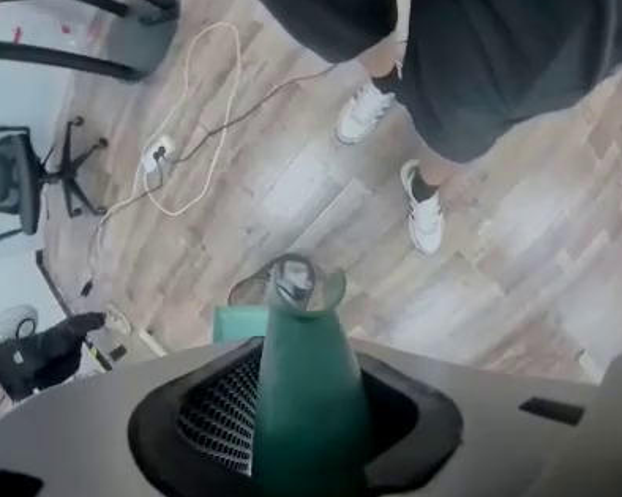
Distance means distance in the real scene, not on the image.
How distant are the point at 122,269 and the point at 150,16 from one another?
4.675 feet

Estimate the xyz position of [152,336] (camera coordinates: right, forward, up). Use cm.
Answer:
(-102.3, 134.2, -60.7)

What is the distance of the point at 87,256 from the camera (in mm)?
1334

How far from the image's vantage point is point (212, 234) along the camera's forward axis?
0.951 meters

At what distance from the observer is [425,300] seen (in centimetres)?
81.5

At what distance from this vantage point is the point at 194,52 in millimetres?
713

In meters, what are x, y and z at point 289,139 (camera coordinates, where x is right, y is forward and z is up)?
(-0.069, 0.751, 0.369)

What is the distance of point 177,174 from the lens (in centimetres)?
90.4

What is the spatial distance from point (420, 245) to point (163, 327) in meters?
1.430

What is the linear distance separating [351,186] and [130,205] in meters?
1.127

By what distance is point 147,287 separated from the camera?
1.196 metres

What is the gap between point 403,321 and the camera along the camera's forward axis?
2.823ft

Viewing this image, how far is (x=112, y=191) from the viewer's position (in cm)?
105.7

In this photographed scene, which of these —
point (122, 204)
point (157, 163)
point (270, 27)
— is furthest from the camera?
point (122, 204)

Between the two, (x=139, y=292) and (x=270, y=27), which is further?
(x=139, y=292)

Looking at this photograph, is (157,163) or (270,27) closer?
(270,27)

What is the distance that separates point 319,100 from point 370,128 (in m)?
0.192

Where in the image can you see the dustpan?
(242, 324)
